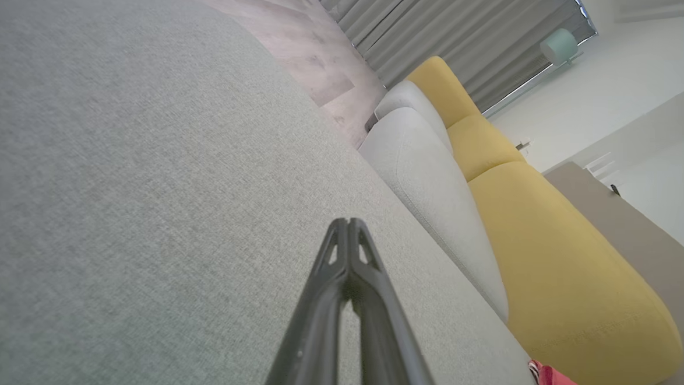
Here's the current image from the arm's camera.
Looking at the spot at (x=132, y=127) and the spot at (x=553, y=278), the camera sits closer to the spot at (x=132, y=127).
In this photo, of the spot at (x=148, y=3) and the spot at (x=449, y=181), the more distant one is the spot at (x=449, y=181).
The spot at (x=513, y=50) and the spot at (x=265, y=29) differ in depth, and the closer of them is the spot at (x=265, y=29).
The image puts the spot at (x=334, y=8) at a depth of 327.2 cm.
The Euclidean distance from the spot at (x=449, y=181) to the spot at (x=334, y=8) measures 314.1 cm.
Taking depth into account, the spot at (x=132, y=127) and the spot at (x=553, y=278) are 103.4 cm apart.
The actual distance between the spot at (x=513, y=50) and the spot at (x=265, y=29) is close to 286.8 cm.
